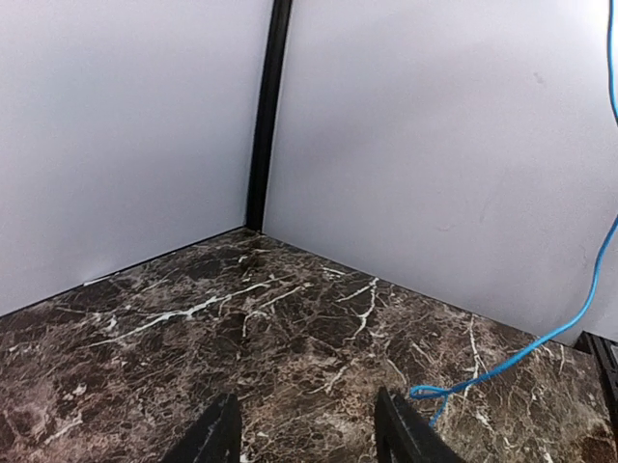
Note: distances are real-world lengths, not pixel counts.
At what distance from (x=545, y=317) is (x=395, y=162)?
1.313 ft

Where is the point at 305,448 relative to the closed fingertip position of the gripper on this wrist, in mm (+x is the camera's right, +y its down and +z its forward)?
(1, 127, 146)

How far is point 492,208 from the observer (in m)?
0.491

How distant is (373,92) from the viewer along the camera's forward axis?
1.805ft

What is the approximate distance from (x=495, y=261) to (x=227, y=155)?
53.5cm

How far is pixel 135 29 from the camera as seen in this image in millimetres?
366

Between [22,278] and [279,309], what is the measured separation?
1.182 feet

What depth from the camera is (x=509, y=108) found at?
43.5 centimetres

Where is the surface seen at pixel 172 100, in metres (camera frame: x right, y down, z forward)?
(-0.205, -0.210, 0.473)

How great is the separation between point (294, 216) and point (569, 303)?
577 millimetres

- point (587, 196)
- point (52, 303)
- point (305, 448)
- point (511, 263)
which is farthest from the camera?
point (511, 263)

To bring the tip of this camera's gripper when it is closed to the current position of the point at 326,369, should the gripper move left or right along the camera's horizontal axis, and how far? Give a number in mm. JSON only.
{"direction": "right", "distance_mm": 25}

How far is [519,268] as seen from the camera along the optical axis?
0.484 metres

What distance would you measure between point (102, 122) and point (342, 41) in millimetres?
442

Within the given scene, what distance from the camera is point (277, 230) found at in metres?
0.736

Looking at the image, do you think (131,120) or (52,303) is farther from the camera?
(131,120)

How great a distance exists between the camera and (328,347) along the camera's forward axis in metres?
0.368

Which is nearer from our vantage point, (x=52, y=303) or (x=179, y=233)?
(x=52, y=303)

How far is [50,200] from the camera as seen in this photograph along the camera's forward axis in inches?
13.70

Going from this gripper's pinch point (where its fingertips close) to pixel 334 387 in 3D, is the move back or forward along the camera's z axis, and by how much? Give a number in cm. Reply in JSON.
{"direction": "forward", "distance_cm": 21.9}

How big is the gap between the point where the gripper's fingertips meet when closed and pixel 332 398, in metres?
0.231

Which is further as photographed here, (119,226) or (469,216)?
(469,216)

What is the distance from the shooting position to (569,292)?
440mm

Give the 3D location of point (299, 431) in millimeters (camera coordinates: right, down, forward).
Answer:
(-1, 174, 254)

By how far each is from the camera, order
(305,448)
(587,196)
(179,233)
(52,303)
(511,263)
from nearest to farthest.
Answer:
(305,448) < (52,303) < (587,196) < (511,263) < (179,233)

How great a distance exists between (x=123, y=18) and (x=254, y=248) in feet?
1.432

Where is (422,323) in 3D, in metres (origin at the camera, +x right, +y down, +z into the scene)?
(0.171, 0.128, 0.435)
